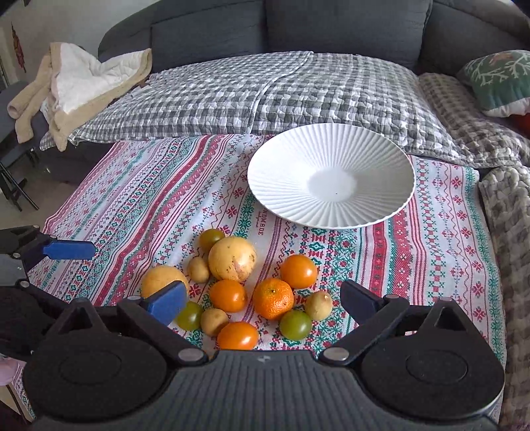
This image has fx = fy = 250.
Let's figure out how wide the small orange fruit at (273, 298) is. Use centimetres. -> approx. 3.8 centimetres
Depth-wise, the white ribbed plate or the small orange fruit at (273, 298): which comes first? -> the small orange fruit
